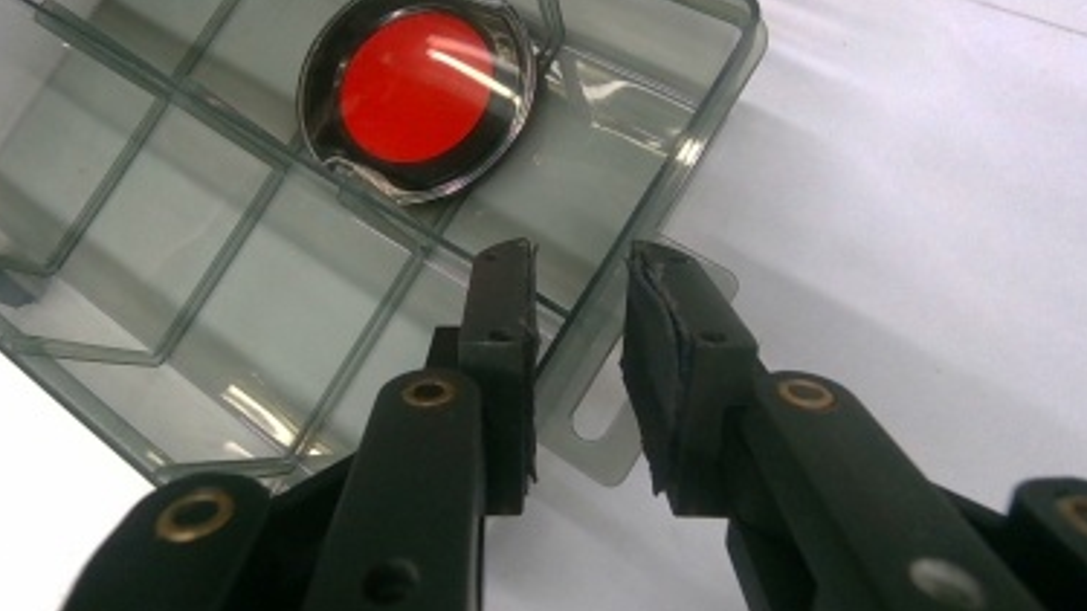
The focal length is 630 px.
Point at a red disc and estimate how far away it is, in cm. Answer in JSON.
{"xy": [415, 79], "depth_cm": 15.5}
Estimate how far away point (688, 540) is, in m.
0.13
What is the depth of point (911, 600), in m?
0.04
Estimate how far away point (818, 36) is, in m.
0.15
